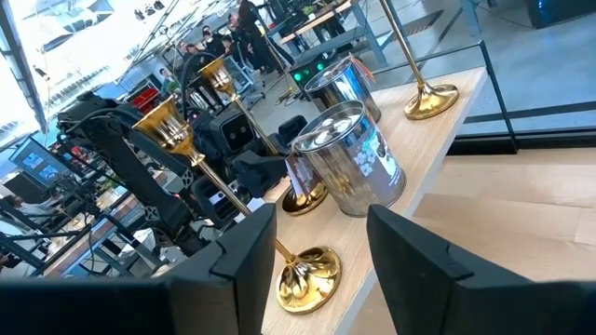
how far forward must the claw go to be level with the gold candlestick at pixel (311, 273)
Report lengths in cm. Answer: About 11.5 cm along the axis.
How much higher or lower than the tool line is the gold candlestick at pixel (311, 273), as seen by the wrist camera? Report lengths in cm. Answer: Jog 12.2 cm down.
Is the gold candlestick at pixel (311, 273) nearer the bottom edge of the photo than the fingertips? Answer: Yes.
